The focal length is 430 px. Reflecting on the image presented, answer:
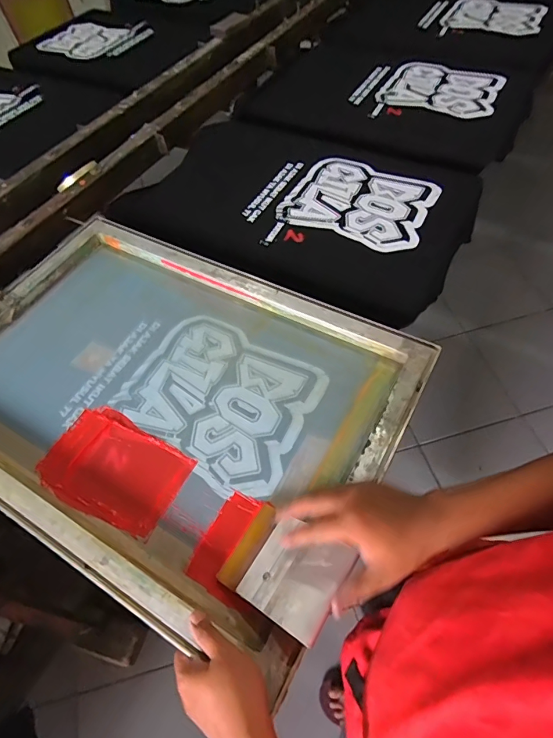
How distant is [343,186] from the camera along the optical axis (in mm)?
855

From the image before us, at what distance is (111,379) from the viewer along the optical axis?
636 millimetres

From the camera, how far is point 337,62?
1.27 meters

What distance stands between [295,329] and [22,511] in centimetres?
43.2

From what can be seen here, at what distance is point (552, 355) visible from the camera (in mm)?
1679

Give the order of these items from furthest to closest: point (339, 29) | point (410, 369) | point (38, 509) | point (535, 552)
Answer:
point (339, 29)
point (410, 369)
point (38, 509)
point (535, 552)

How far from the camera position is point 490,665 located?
0.26m

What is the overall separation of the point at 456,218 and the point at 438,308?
1.05 metres

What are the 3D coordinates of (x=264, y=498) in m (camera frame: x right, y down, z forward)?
(-0.015, 0.158, 0.525)

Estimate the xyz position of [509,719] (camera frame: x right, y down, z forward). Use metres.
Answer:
(0.126, 0.189, 0.232)

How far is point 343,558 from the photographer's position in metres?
0.42

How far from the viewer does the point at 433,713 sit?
0.899 feet

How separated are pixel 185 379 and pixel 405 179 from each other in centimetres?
59.7

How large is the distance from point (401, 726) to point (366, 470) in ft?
0.81

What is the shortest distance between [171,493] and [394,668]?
1.013 ft

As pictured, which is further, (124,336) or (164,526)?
(124,336)

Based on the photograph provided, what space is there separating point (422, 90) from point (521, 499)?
3.461 ft

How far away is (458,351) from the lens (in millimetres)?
1750

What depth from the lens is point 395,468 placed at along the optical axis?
1.37 meters

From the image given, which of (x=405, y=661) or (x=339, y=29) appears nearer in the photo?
(x=405, y=661)

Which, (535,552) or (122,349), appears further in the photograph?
(122,349)

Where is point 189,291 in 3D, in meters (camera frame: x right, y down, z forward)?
(-0.147, -0.131, 0.724)

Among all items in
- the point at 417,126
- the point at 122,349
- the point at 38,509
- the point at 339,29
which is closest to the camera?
the point at 38,509
